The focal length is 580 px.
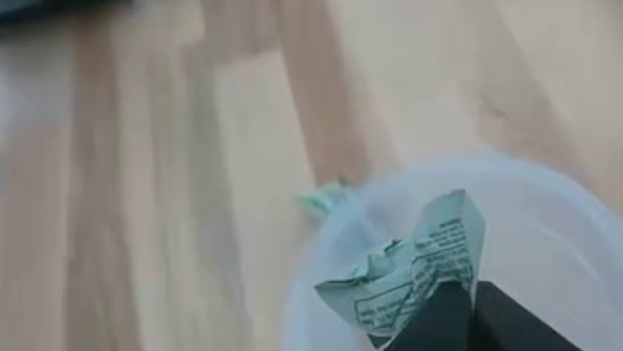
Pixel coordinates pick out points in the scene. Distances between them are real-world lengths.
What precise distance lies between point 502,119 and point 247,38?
0.554ft

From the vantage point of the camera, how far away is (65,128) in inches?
14.62

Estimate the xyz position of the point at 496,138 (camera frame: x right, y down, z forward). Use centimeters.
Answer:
(9.4, -1.9, 28.7)

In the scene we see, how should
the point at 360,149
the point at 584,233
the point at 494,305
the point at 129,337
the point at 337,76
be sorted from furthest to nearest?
the point at 337,76, the point at 360,149, the point at 129,337, the point at 584,233, the point at 494,305

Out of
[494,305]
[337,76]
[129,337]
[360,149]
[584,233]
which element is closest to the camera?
[494,305]

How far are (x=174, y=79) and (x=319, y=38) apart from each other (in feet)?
0.297

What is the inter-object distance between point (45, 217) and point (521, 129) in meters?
0.256

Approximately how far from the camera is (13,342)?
297 mm

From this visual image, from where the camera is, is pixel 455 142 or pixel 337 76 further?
pixel 337 76

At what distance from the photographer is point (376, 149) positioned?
0.994 feet

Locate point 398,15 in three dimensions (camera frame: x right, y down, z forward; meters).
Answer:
(0.054, -0.097, 0.354)

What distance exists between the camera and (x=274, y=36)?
14.60 inches

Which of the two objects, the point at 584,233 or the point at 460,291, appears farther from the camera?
the point at 584,233

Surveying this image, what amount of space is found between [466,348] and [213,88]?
0.992 ft

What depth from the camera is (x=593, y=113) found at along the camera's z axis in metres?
0.279

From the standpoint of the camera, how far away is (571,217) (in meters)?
0.169

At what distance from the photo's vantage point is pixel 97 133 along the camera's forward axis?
36.2 cm

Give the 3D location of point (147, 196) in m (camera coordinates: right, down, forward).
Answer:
(-0.084, 0.011, 0.326)

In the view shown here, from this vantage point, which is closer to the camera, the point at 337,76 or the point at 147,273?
the point at 147,273

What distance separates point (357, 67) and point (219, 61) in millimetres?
87

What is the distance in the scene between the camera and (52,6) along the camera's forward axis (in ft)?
1.383

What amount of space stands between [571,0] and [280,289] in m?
0.233

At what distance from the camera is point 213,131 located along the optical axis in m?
0.339
